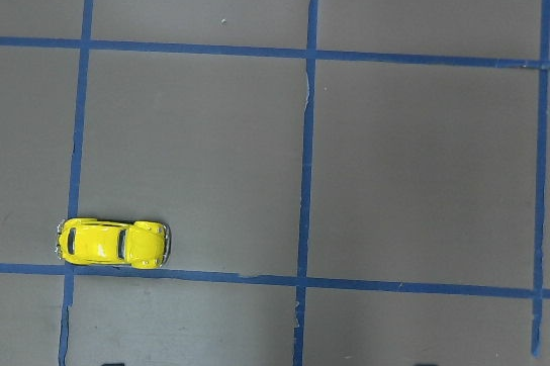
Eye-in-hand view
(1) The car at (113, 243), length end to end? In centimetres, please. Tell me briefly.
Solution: Best guess, 11 cm.
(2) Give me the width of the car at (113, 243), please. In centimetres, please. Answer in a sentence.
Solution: It's about 4 cm across.
